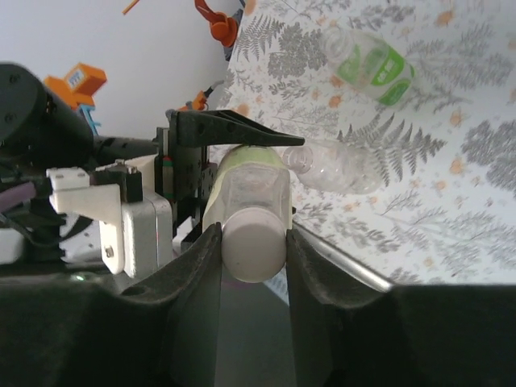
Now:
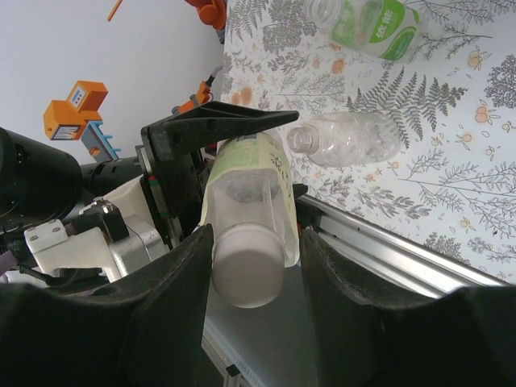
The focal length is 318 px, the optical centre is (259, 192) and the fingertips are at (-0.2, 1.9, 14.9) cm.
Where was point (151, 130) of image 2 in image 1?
[181, 115]
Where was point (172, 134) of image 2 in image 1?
[199, 123]
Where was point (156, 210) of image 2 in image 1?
[161, 190]
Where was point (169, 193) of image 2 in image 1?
[178, 177]
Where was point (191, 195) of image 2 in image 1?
[193, 187]
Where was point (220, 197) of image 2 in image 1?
[236, 182]
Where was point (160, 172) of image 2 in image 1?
[177, 155]
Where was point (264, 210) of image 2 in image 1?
[272, 200]
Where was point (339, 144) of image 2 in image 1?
[327, 170]
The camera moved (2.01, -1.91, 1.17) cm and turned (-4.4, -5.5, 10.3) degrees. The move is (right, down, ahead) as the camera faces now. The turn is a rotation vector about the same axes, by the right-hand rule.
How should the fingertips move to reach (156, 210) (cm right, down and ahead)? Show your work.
Same point in image 1: (161, 190)
Lens distortion: small
Corrected for the turn = (161, 190) rotated by (4.4, 5.5, -10.3) degrees = (192, 180)
Parallax in x = 192 - 156 = 36 px
Pixels from centre = 192 - 259 = -67 px
Depth = (focal length × move right - pixels from centre × move ahead) / parallax = (318 × 2.01 - (-67) × 1.17) / 36 = (639.18 - (-78.39)) / 36 = 717.57 / 36 = 19.9 cm
Right of the camera = (x - centre x) × depth / focal length = (156 - 259) × 19.9 / 318 = -6.4 cm
Down from the camera = (y - centre y) × depth / focal length = (210 - 192) × 19.9 / 318 = 1.1 cm
Offset = (right, down, depth) - fingertips = (-6.4, 1.1, 19.9) - (-0.2, 1.9, 14.9) = (-6.2, -0.8, 5.0) cm
Between the fingers? no
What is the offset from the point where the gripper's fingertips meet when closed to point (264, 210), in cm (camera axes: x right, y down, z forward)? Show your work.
Same point in image 1: (272, 200)
Lens distortion: small
Corrected for the turn = (272, 200) rotated by (4.4, 5.5, -10.3) degrees = (302, 170)
Parallax in y = 170 - 210 = -40 px
Pixels from centre = 170 - 192 = -22 px
Depth = (focal length × move down - pixels from centre × move ahead) / parallax = (318 × (-1.91) - (-22) × 1.17) / (-40) = (-607.38 - (-25.74)) / (-40) = -581.64 / (-40) = 14.5 cm
Right of the camera = (x - centre x) × depth / focal length = (264 - 259) × 14.5 / 318 = 0.2 cm
Down from the camera = (y - centre y) × depth / focal length = (210 - 192) × 14.5 / 318 = 0.8 cm
Offset = (right, down, depth) - fingertips = (0.2, 0.8, 14.5) - (-0.2, 1.9, 14.9) = (0.4, -1.1, -0.4) cm
Between the fingers? maybe
